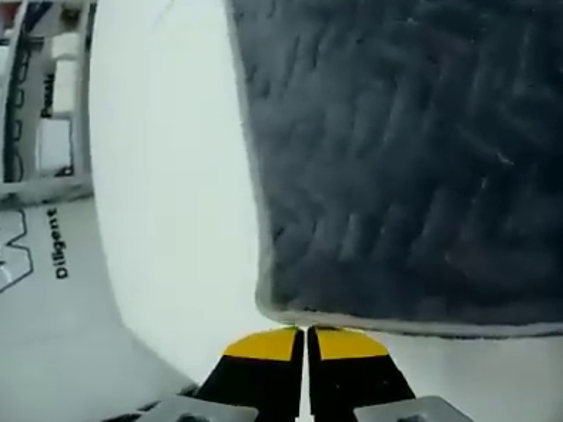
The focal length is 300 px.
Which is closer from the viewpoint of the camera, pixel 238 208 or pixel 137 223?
pixel 238 208

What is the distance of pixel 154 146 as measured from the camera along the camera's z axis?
0.41 meters

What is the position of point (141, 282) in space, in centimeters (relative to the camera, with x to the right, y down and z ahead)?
(-30.0, 15.7, 58.7)

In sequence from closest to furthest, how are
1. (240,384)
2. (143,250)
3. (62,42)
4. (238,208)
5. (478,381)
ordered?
(240,384), (478,381), (238,208), (143,250), (62,42)

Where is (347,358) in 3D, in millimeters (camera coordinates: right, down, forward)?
(19, 45, 82)

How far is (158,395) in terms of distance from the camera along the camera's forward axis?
1958mm

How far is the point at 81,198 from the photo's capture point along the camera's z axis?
2.03 m

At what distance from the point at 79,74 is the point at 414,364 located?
2459mm

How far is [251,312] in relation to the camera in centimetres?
29.8

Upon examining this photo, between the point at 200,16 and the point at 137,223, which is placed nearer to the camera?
the point at 200,16

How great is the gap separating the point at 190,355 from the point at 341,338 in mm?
464

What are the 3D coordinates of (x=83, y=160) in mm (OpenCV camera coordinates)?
(-1302, -306, 1648)

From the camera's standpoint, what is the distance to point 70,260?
188.6cm

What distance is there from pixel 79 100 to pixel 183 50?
1998mm

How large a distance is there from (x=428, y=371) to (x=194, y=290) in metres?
0.31

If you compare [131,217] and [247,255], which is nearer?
[247,255]

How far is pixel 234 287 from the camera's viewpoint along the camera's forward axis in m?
0.31

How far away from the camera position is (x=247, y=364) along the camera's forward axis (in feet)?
0.27

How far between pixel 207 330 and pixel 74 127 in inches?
77.88

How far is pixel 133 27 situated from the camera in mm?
468

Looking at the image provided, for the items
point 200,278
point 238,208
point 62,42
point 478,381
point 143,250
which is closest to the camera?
point 478,381

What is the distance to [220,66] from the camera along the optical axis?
264 mm

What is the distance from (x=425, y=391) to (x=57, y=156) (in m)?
2.25
